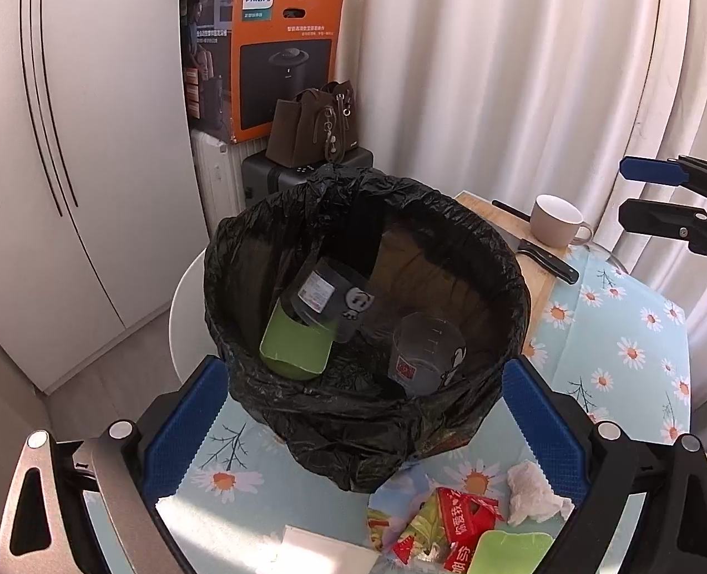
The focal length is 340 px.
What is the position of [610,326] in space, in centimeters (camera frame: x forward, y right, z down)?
(44.6, 42.1, 7.5)

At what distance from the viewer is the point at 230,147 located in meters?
0.979

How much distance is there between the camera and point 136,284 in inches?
45.13

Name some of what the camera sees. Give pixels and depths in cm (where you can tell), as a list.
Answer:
- mug (559, 227): 51.9 cm
- white paper (321, 568)
- green container (298, 346): 34.1 cm
- bin (365, 229): 35.7 cm
- clear cup (426, 351)
- crumpled tissue (531, 490): 25.1 cm

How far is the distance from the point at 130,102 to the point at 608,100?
1.354 meters

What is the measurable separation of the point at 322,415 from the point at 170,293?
138.2 centimetres

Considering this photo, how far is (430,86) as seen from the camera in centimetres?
86.3

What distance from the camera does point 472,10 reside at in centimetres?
65.8

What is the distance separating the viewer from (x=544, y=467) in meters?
0.076

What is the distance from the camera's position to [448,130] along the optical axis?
0.934 m

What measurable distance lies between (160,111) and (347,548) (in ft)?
3.963

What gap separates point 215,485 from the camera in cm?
27.4

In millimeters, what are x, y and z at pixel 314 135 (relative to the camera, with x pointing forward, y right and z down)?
(909, -115, -434)

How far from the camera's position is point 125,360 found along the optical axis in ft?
3.721

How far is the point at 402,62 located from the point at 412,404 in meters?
1.058

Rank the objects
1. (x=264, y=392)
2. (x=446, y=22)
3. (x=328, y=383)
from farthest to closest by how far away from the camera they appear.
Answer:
(x=446, y=22), (x=328, y=383), (x=264, y=392)

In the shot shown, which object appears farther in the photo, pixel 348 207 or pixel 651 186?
pixel 651 186

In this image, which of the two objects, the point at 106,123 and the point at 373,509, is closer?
the point at 373,509
